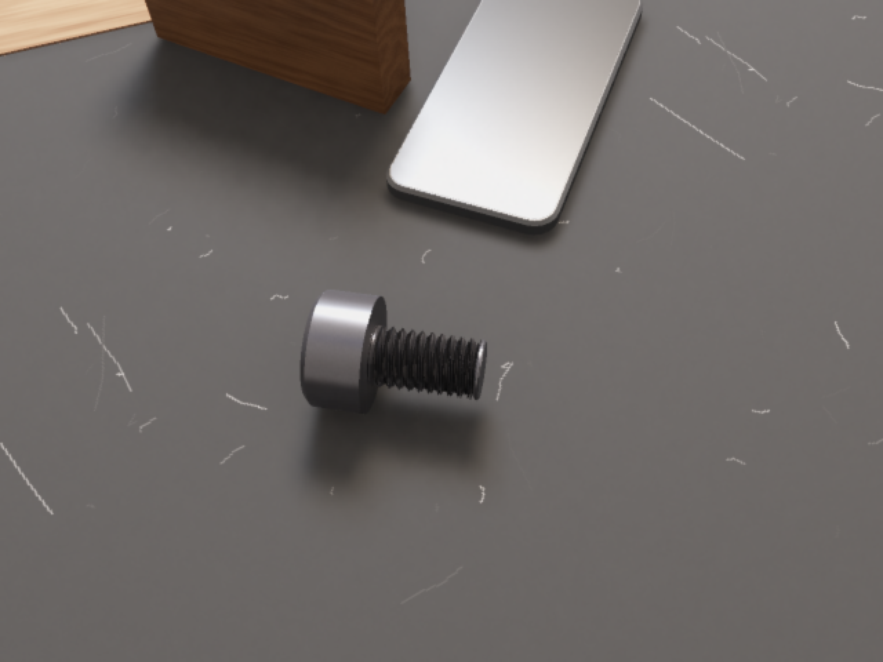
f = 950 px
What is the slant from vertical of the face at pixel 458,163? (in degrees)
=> 90
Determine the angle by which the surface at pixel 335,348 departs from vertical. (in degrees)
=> 61
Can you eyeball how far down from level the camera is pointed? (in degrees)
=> 57
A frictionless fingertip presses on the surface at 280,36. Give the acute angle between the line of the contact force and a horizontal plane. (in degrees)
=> 0
